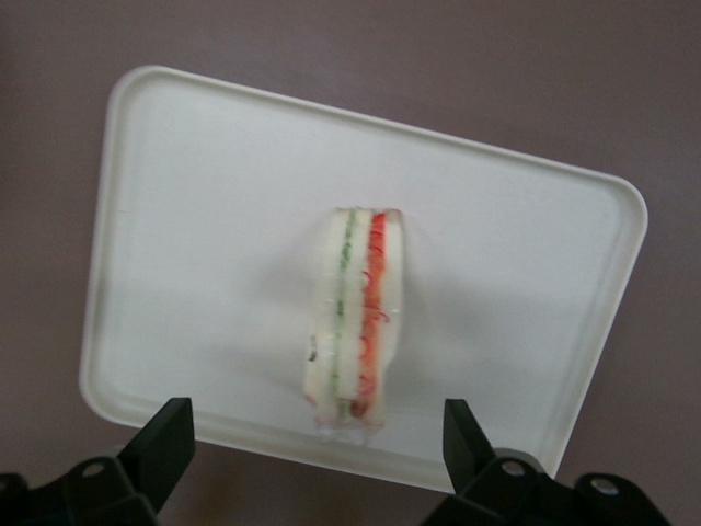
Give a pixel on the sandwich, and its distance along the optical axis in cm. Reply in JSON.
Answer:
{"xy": [353, 318], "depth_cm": 26.0}

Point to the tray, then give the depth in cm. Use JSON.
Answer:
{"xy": [197, 197], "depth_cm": 30.6}

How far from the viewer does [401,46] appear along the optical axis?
28.5 centimetres

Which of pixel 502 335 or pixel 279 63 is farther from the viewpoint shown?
pixel 502 335

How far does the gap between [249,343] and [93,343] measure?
0.12m

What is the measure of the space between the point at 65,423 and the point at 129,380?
0.229ft

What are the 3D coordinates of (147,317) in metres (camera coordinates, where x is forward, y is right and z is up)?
(0.324, -0.158, -0.037)

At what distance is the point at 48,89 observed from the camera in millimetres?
294

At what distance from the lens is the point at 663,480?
34.6cm

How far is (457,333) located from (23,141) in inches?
13.56

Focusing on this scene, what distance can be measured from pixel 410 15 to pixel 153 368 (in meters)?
0.32

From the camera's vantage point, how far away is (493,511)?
0.283 ft

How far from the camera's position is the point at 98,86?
0.29 metres

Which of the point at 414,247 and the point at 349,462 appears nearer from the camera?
the point at 414,247

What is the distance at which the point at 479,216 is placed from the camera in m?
0.31

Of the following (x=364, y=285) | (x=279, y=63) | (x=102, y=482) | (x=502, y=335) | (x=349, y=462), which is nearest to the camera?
(x=102, y=482)

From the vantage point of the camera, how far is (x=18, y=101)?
296mm

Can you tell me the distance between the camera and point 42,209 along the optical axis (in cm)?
31.1

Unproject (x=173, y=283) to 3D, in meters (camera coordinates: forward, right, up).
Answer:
(0.319, -0.135, -0.011)
